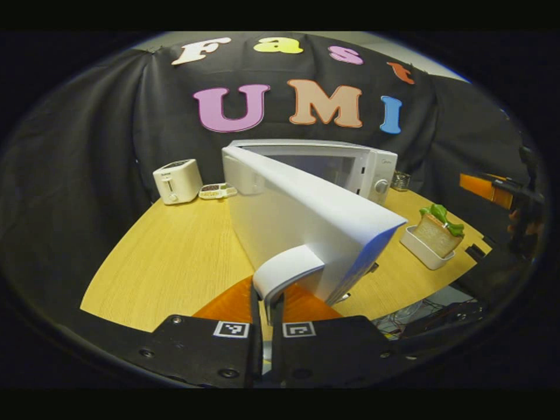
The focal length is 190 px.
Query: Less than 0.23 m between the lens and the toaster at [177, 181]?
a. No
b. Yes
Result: a. No
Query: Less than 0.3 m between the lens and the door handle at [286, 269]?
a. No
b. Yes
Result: b. Yes
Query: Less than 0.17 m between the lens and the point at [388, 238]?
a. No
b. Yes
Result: b. Yes
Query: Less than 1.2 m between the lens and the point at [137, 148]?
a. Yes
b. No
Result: a. Yes
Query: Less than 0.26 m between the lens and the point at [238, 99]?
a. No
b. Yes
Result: a. No
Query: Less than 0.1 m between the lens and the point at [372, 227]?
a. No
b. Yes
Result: b. Yes
